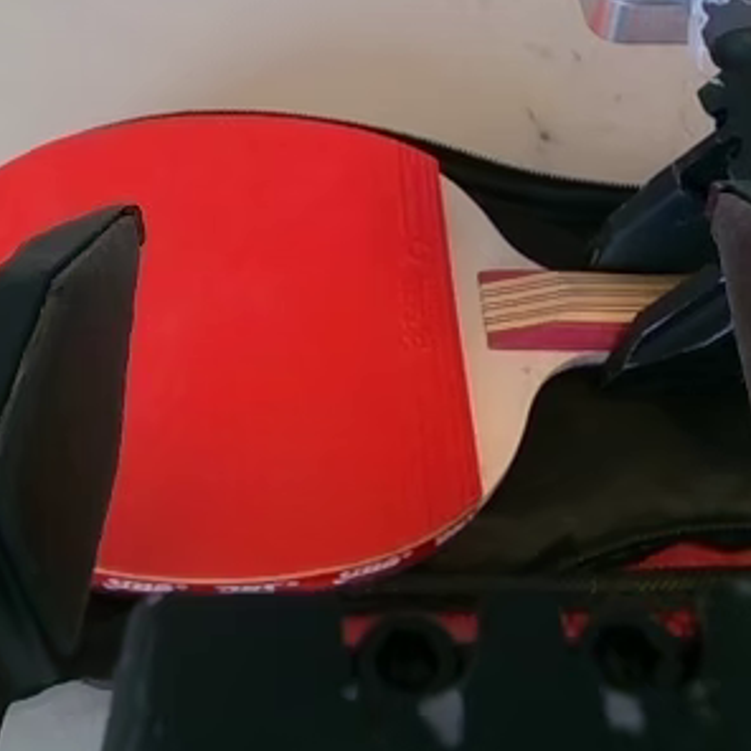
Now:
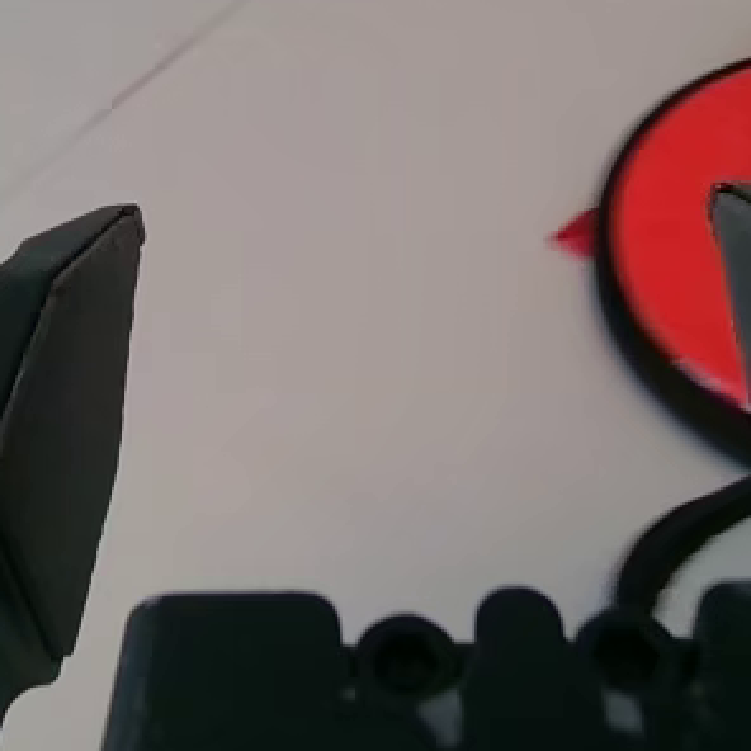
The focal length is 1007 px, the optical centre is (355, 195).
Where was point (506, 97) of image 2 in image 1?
out of view
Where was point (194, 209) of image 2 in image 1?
out of view
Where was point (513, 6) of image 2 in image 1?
out of view
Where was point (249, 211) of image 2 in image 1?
out of view
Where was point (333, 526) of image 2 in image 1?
out of view
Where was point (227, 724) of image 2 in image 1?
on the gripper
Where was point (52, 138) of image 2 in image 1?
out of view
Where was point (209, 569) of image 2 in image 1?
out of view
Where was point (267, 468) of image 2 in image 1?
out of view
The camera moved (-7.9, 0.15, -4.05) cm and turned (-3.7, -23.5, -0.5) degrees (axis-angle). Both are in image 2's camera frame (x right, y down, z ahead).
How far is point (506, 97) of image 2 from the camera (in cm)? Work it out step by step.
In image 1: out of view, so can't triangulate
Estimated depth ≈ 40.7 cm
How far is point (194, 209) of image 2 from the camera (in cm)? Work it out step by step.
In image 1: out of view, so can't triangulate
Estimated depth ≈ 40.6 cm
